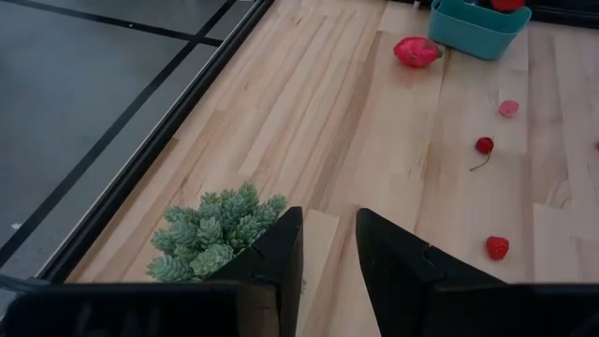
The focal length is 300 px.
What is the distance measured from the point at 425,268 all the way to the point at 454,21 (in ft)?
1.890

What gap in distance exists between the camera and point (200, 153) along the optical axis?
463 millimetres

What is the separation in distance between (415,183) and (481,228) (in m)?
0.098

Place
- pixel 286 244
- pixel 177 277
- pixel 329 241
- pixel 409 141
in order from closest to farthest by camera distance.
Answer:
pixel 286 244 < pixel 177 277 < pixel 329 241 < pixel 409 141

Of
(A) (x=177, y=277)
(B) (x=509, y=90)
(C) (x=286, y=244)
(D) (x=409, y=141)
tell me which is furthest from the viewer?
(B) (x=509, y=90)

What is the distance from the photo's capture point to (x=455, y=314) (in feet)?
0.164

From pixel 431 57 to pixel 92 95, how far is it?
6.607 feet

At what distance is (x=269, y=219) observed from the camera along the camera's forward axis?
28.0cm

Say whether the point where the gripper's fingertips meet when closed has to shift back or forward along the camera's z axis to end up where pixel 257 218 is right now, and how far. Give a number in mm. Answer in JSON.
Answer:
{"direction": "forward", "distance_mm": 163}

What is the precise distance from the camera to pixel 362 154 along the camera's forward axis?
17.69 inches

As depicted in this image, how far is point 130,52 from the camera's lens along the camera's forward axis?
2.058 meters

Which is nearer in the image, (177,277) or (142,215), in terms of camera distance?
(177,277)

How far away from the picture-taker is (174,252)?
26.4 cm

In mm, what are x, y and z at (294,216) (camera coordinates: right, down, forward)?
(-2, 15, 98)

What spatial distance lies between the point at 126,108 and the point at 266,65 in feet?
5.016

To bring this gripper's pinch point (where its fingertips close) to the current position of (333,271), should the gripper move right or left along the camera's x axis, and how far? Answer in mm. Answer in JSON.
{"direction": "right", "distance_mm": 28}

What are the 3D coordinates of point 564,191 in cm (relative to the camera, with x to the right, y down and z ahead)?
(35.3, 2.7, 40.1)

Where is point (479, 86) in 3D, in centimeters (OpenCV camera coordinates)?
(30.5, -14.5, 51.5)

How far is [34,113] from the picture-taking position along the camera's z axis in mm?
1756

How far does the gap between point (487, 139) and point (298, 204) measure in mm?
292

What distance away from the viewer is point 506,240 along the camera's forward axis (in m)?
0.355

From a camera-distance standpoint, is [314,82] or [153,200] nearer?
[153,200]

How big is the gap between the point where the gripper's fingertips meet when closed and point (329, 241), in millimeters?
280

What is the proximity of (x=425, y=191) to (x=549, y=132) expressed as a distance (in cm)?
23.1

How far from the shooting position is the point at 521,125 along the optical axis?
46.5 cm

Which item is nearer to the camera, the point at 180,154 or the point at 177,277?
the point at 177,277

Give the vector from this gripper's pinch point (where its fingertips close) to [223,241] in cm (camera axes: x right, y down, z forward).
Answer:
(-7.6, 4.0, 14.6)
